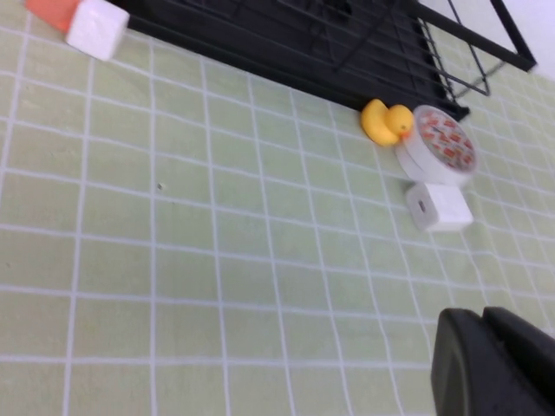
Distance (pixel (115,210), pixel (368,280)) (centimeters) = 21.9
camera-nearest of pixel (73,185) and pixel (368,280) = pixel (73,185)
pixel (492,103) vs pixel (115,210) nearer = pixel (115,210)
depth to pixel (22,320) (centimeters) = 29.3
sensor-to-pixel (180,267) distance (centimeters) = 36.1
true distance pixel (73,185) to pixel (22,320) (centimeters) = 9.7
